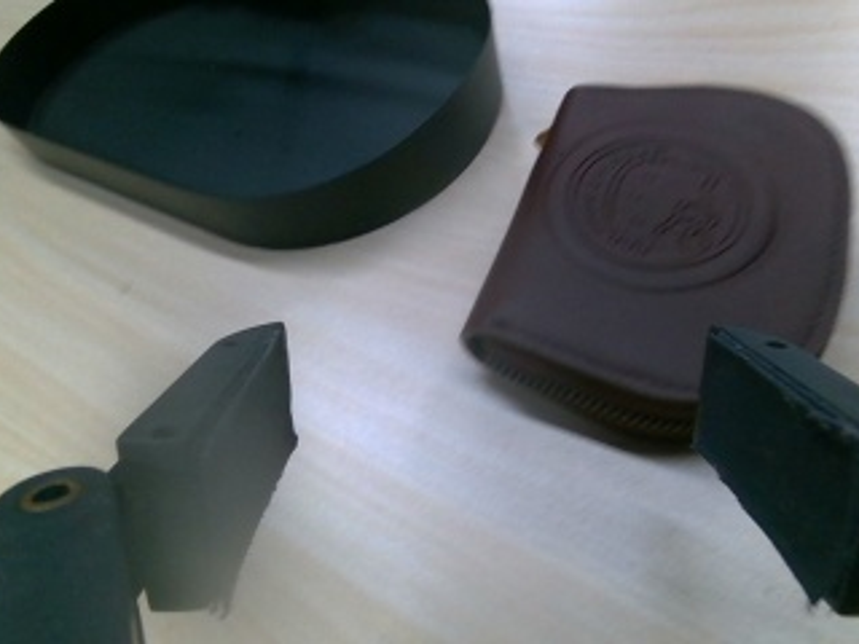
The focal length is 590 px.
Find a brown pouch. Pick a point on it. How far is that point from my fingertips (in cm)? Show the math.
Where the fingertips would meet: pixel (488, 355), depth: about 11.2 cm
Brown pouch: pixel (677, 234), depth: about 15.4 cm
Ahead = object depth - fingertip depth = 15.4 - 11.2 = 4.2 cm
Right of the fingertips: about 5.3 cm
Down from the fingertips: about -2.9 cm
Total distance = sqrt(ahead^2 + right^2 + down^2) = sqrt(4.2^2 + 5.3^2 + (-2.9)^2) = 7.4 cm
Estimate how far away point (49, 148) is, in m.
0.27
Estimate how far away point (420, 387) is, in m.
0.18
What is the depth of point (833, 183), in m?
0.15
